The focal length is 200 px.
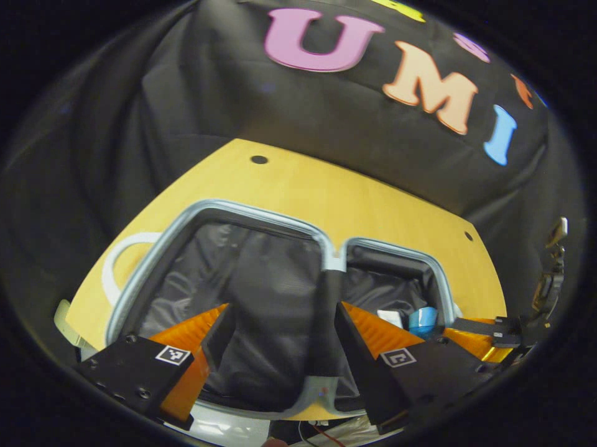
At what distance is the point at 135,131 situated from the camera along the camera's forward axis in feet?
1.450

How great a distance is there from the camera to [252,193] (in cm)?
42.3

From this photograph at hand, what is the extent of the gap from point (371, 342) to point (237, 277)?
190 millimetres

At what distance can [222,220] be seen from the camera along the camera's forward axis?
28.1cm

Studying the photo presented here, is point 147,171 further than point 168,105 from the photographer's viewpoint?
Yes

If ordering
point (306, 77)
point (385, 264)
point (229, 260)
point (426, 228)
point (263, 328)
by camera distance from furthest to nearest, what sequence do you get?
point (426, 228), point (306, 77), point (385, 264), point (229, 260), point (263, 328)

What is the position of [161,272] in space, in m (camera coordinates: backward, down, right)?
(-0.196, 0.068, -0.168)

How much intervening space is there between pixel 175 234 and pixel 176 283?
7.1cm

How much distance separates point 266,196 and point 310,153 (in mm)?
280

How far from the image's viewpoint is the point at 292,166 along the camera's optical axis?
0.565 meters

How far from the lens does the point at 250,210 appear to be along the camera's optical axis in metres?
0.280

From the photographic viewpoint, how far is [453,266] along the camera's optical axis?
413 millimetres

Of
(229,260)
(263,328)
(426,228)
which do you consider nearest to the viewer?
(263,328)

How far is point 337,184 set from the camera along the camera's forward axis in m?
0.549

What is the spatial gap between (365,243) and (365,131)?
41.6 cm

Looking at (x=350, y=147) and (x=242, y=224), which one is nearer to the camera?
(x=242, y=224)

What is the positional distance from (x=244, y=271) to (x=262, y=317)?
0.072 metres

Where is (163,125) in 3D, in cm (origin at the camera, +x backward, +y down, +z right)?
(-50.2, -40.1, -46.8)

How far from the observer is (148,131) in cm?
48.7

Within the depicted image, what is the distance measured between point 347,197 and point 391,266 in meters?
0.255

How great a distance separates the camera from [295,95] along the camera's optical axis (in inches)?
17.97

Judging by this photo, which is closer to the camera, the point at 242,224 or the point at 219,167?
the point at 242,224

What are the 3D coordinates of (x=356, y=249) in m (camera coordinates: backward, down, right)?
(-0.295, 0.045, 0.089)
